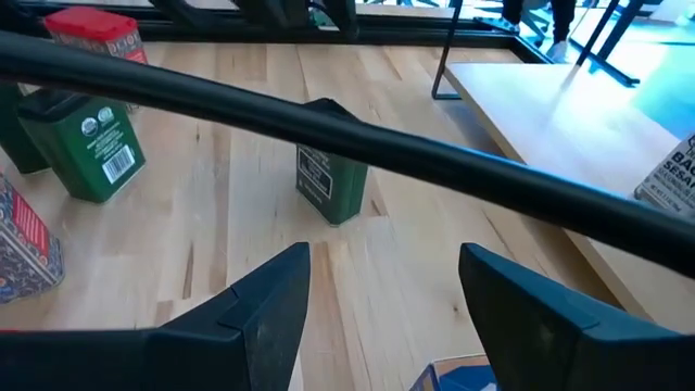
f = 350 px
> If the robot turned its wrist camera as little as possible so that the black bar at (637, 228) ended up dead centre, would it turn left or right?
right
> Suppose the black bar is dragged straight away from the red lid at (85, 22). Which way does it move in the camera's view, right or left?
right
> Does dragging the red lid rightward take it away from the middle of the image?
no
> Trimming the image upward from its lower edge, which of the red lid or the black bar is the last to be trimmed off?
the red lid
> In a top-to-bottom list of what's in the photo, would the red lid be placed ahead of the black bar?
yes
> In a camera coordinate system whose z axis points into the scene, would the red lid sit at a higher z than the black bar?
yes
